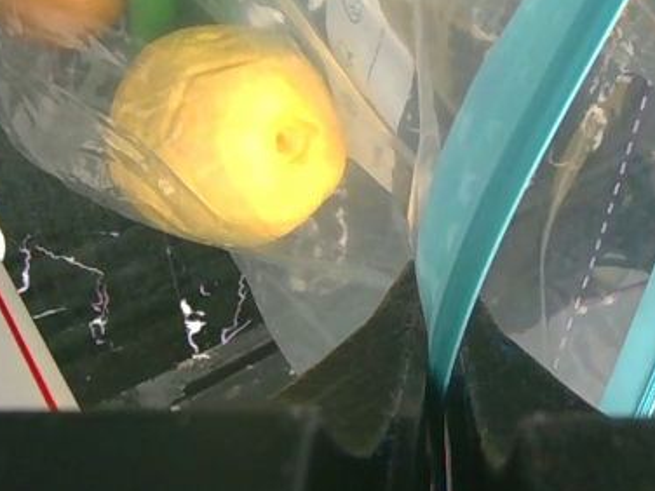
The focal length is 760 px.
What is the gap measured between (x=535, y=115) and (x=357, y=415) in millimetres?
40

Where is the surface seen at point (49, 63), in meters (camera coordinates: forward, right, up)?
(0.282, -0.097, 0.066)

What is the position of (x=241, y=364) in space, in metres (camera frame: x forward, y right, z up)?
(0.471, -0.049, -0.070)

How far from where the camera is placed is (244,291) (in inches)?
17.28

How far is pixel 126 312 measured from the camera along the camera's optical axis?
0.403 metres

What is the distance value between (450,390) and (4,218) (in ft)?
0.968

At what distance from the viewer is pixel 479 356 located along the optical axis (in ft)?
0.312

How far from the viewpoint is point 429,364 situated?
97mm

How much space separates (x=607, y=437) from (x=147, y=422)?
2.0 centimetres

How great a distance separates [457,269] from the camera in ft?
0.314

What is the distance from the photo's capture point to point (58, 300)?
0.376 m

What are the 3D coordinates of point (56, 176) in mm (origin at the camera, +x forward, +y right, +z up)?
(334, -111, 30)

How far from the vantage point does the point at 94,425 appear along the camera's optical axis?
0.035 metres

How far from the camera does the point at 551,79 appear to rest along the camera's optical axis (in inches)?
3.35

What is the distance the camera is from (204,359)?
1.483 feet
